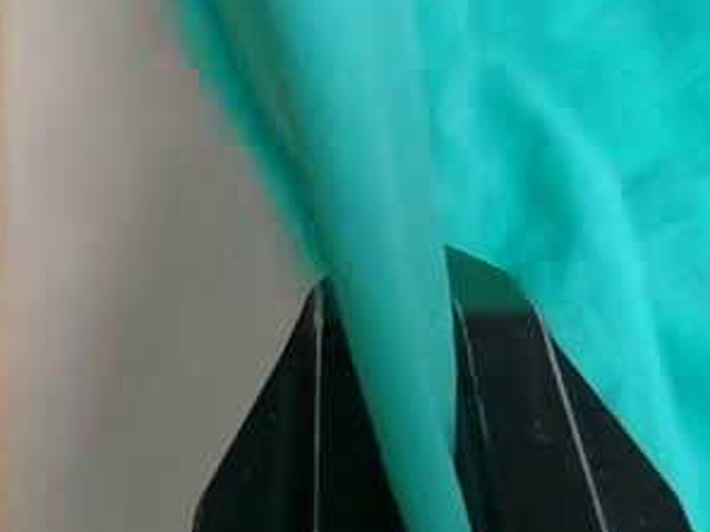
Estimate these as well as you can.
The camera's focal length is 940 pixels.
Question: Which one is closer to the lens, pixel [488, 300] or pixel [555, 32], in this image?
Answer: pixel [488, 300]

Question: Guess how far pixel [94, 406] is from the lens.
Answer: roughly 16.1 cm

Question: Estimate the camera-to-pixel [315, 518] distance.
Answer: roughly 6.3 cm

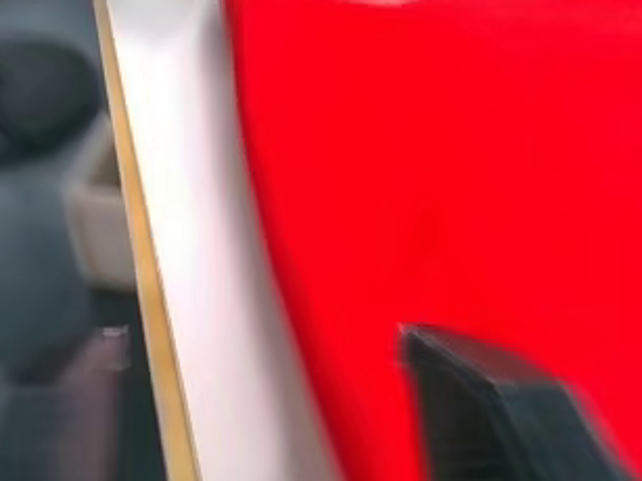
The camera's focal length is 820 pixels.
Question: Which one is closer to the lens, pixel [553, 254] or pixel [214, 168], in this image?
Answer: pixel [553, 254]

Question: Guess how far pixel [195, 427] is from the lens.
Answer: roughly 17.3 cm

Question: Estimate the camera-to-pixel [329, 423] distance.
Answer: roughly 17.1 cm

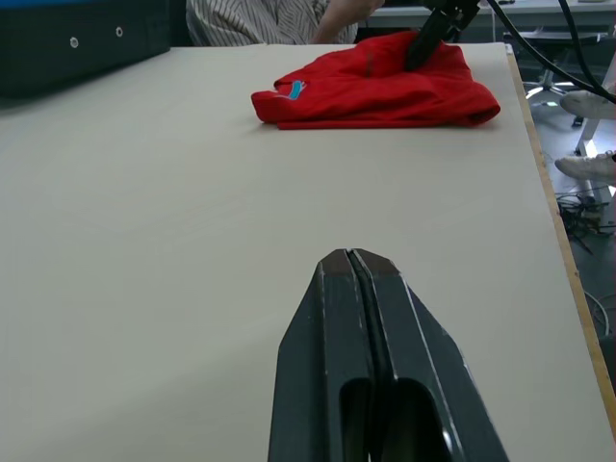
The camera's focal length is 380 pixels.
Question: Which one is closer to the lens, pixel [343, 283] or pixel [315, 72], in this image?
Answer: pixel [343, 283]

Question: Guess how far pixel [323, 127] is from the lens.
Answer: roughly 36.8 cm

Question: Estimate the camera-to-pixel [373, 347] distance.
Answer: roughly 6.3 cm

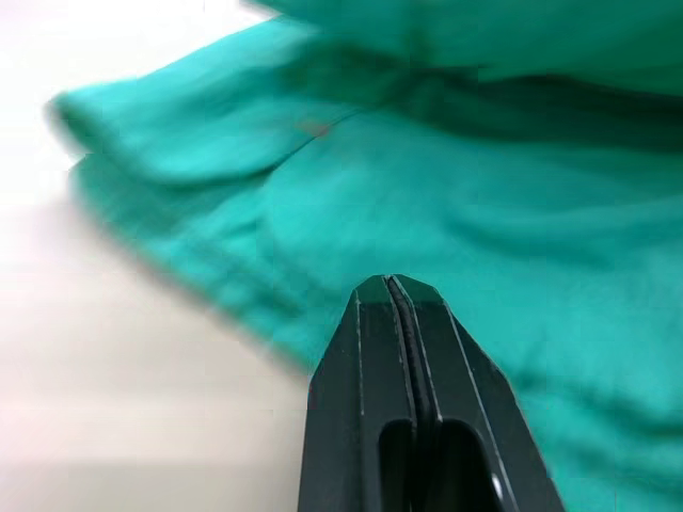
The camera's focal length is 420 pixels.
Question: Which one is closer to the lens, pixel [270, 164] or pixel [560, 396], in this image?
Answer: pixel [560, 396]

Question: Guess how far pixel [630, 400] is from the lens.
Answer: roughly 8.1 cm

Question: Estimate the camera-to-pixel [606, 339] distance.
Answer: roughly 8.8 cm

